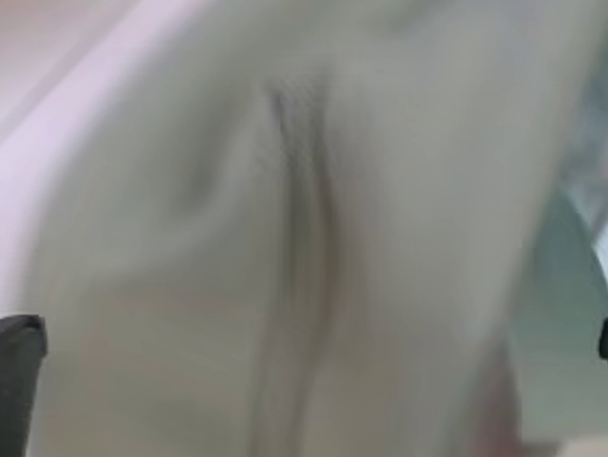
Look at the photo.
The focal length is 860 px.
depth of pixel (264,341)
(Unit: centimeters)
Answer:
11.7 cm
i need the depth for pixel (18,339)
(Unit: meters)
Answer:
0.090 m
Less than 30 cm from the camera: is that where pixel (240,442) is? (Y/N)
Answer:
Y
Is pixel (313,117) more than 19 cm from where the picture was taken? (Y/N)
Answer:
N
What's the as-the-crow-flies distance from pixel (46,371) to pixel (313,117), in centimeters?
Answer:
5.1 cm
